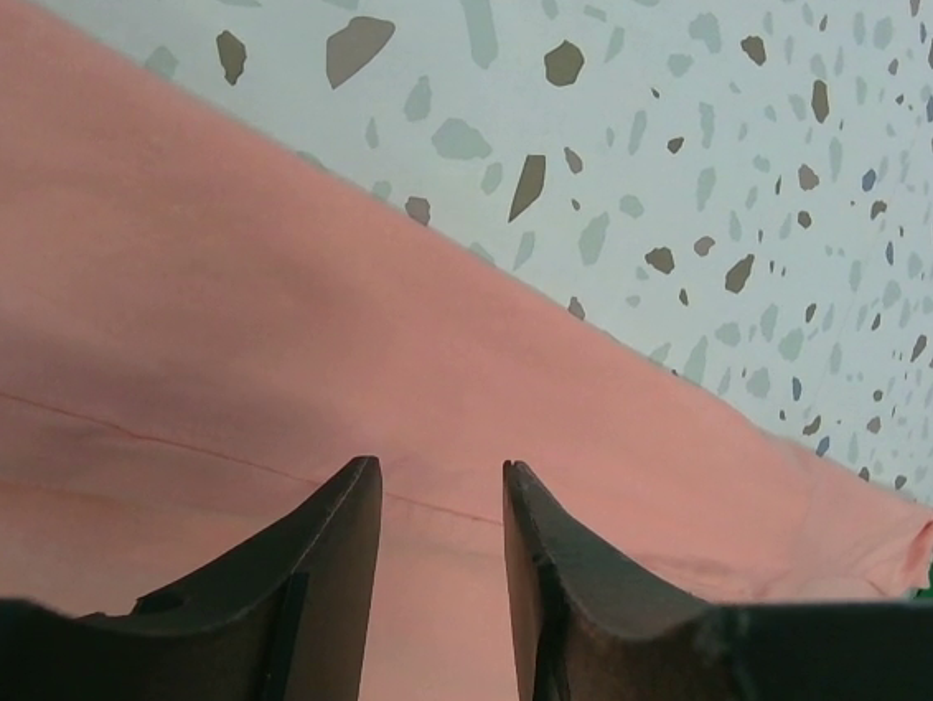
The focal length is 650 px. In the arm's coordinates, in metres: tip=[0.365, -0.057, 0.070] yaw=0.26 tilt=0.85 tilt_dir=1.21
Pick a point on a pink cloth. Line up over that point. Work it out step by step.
Pink cloth: at (185, 322)
Spot straight below the gripper: (335, 412)
Gap right in the picture ≈ -0.042 m
Gap up in the picture ≈ 0.031 m
Picture right, in the arm's axes = (cos(yaw), sin(yaw)) = (cos(0.26), sin(0.26)) = (0.966, 0.257)
Picture up, in the arm's axes = (-sin(yaw), cos(yaw)) = (-0.257, 0.966)
Move = gap right × picture right + gap up × picture up = -0.042 × (0.966, 0.257) + 0.031 × (-0.257, 0.966) = (-0.049, 0.019) m
Goal = tip + move = (0.365, -0.057) + (-0.049, 0.019) = (0.316, -0.038) m
Distance to move = √((-0.049)² + 0.019²) = 0.053 m
Lined up already (within 0.02 m)? 0.053 ≥ 0.02, so no
